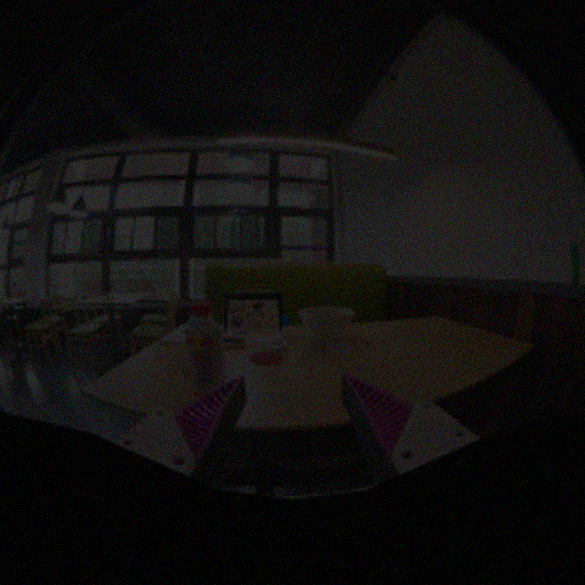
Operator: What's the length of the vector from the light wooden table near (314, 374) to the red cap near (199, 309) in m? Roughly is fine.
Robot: My estimate is 0.3 meters.
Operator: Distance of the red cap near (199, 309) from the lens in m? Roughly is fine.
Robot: The camera is 0.3 meters from the red cap near (199, 309).
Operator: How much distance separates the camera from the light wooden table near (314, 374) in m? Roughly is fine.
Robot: It's about 0.5 meters away.
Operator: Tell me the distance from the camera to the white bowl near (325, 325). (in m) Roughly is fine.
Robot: The depth is 0.7 meters.
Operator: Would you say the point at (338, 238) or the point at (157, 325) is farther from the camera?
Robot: The more distant is the point at (338, 238).
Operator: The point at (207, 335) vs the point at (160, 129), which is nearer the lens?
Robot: The point at (207, 335), by the look of it.
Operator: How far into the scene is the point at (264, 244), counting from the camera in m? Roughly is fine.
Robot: Around 3.3 meters.
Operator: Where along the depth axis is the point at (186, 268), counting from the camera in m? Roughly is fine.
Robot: It's about 3.1 meters away.
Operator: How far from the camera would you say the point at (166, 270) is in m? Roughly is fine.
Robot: Close to 3.0 meters.
